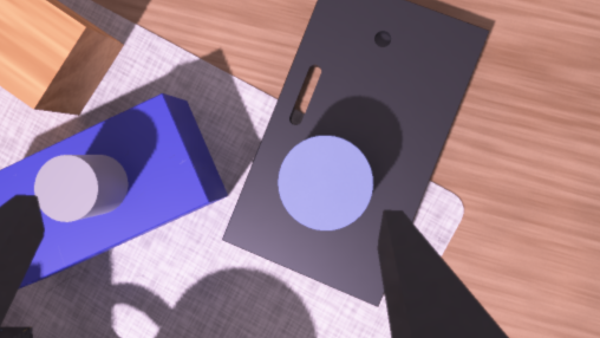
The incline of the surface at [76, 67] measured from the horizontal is 90°.
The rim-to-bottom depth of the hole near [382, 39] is 0.7 cm.
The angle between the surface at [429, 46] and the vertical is 90°.
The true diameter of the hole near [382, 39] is 0.8 cm.
